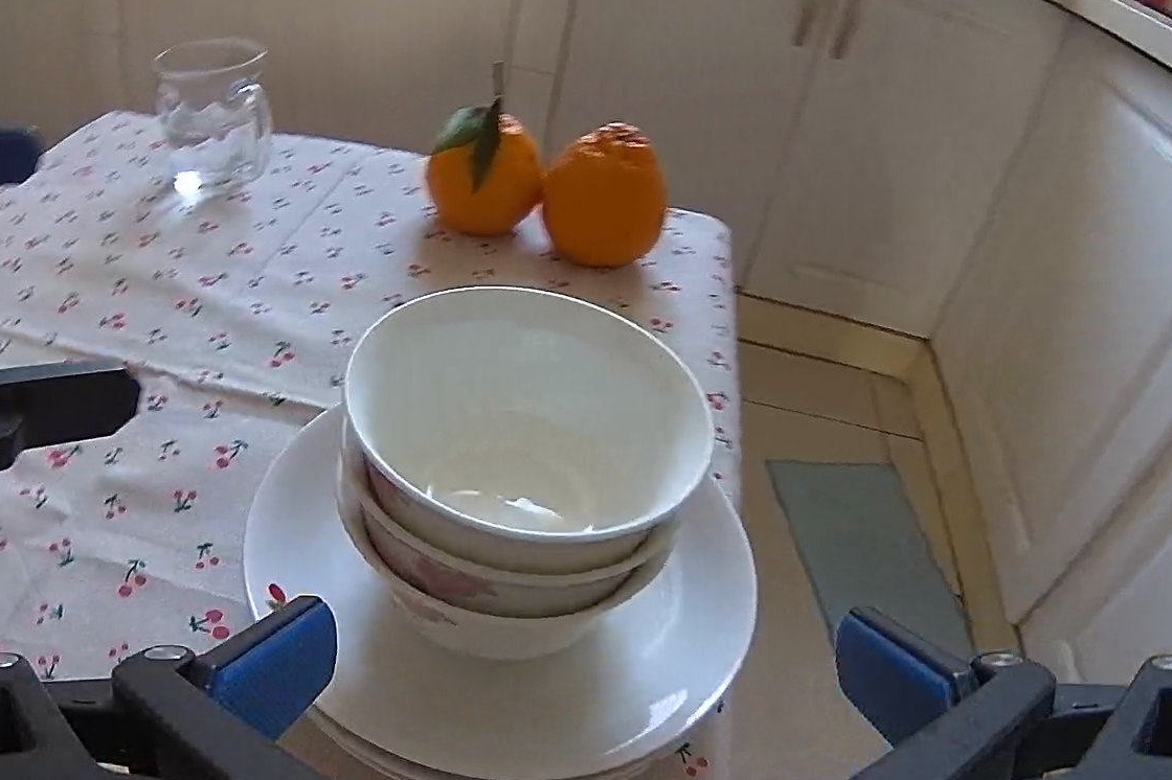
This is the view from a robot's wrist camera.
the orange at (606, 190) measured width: 0.079 m
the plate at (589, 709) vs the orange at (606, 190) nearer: the plate
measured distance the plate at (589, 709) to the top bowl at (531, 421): 0.098 m
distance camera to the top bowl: 0.262 m
